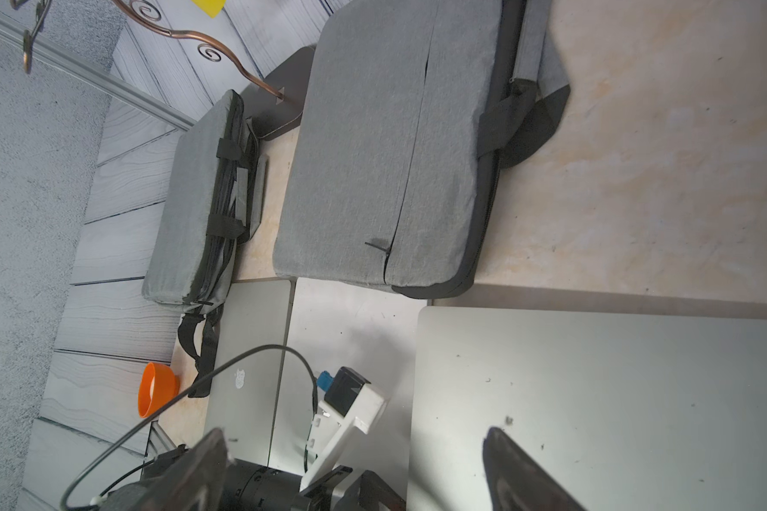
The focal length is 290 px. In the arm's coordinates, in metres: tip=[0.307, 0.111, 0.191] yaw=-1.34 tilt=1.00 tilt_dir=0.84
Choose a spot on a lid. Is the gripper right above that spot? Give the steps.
Lid: pixel (596, 397)
Where the gripper would land: (512, 389)
Offset right in the picture ≈ 0.050 m
Offset up in the picture ≈ -0.001 m
Picture right, in the arm's axes = (cos(yaw), sin(yaw)) = (cos(-1.34), sin(-1.34)) = (0.229, -0.973)
Picture up, in the arm's axes = (-sin(yaw), cos(yaw)) = (0.973, 0.229)
Move = offset right * picture right + offset up * picture up = 0.050 * (0.229, -0.973) + (-0.001) * (0.973, 0.229) = (0.010, -0.049) m
Target = tip + move = (0.307, 0.111) + (0.010, -0.049) = (0.317, 0.062) m
Length of the move = sqrt(0.010^2 + (-0.049)^2) = 0.050 m
Lined up (within 0.02 m)? 0.050 >= 0.02, so no
